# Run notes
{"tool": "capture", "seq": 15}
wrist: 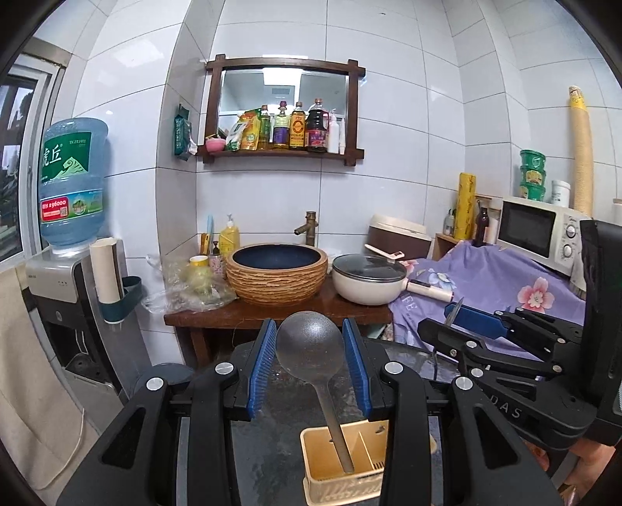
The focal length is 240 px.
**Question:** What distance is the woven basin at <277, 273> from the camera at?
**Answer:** Its depth is about 28.5 inches.

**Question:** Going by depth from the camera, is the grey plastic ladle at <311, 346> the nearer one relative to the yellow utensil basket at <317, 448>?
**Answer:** yes

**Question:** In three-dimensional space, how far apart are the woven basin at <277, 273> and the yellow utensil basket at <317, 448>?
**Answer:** They're about 21.5 inches apart.

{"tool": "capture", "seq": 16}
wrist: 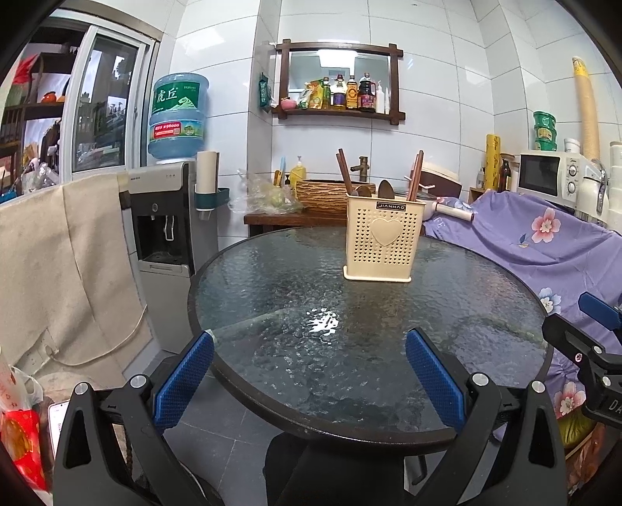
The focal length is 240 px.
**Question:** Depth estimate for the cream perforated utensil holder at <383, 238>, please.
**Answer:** That's 16.3 inches.

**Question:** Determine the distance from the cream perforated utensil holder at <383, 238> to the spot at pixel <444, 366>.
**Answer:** It's about 14.1 inches.

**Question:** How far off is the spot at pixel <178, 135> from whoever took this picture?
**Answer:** The spot at pixel <178, 135> sits about 29.6 inches away.

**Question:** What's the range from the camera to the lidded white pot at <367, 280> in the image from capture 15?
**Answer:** Around 29.9 inches.

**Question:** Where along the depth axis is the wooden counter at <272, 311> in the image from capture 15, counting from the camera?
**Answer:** Maybe 30.2 inches.

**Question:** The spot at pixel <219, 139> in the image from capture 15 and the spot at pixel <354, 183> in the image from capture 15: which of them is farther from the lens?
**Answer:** The spot at pixel <354, 183> in the image from capture 15 is the farther one.

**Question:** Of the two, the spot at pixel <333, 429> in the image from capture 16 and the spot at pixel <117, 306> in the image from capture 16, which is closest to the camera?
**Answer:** The spot at pixel <333, 429> in the image from capture 16 sits closer.

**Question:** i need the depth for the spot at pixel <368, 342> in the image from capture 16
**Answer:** That's 11.3 inches.

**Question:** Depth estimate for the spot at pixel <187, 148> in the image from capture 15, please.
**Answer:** I'd estimate 28.0 inches.

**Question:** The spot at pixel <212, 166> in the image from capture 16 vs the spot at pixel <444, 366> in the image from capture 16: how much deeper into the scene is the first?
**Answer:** About 28.9 inches further away.

